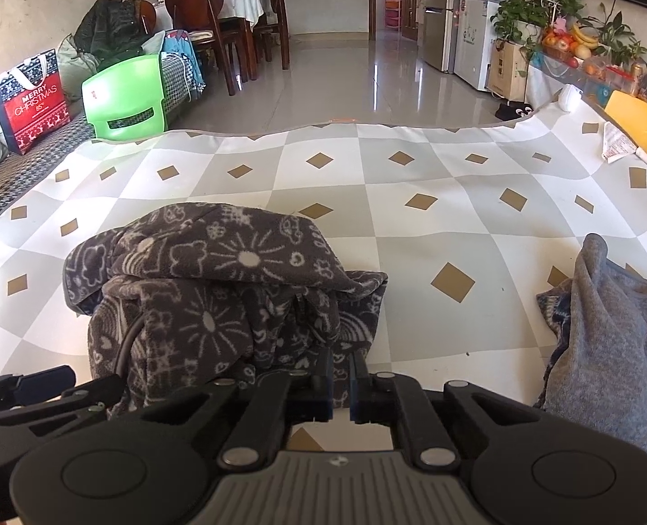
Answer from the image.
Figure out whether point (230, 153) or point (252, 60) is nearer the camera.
Point (230, 153)

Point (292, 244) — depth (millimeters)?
266 mm

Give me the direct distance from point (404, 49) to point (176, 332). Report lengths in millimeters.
3980 mm

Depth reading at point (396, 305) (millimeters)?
363 mm

